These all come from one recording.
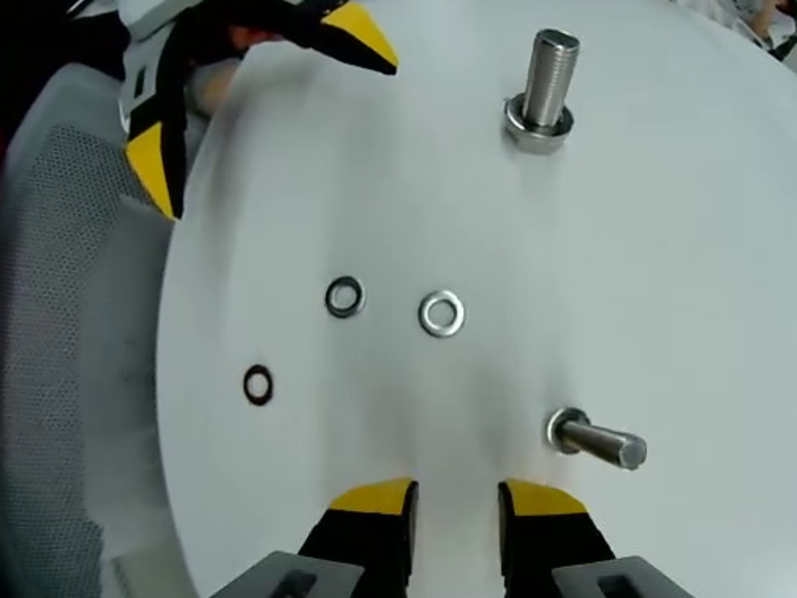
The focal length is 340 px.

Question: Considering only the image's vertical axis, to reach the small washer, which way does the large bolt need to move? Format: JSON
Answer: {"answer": "down"}

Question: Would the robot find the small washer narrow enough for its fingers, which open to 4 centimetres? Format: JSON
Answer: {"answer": true}

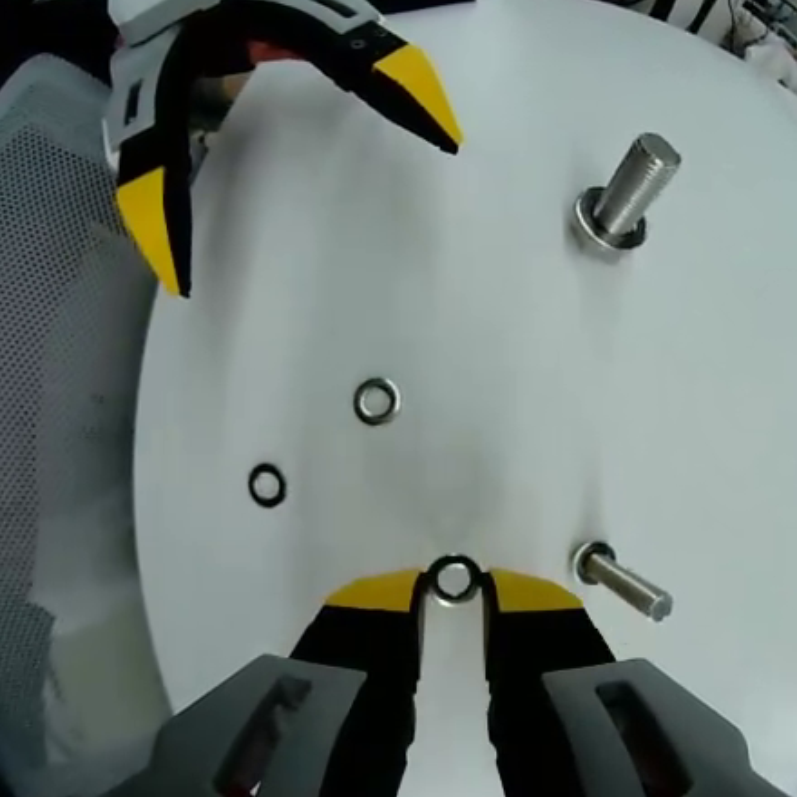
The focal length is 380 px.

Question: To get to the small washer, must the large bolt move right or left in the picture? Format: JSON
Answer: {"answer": "left"}

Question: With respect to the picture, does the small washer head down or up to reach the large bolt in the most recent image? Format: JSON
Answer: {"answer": "up"}

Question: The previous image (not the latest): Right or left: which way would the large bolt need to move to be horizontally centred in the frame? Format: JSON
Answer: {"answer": "left"}

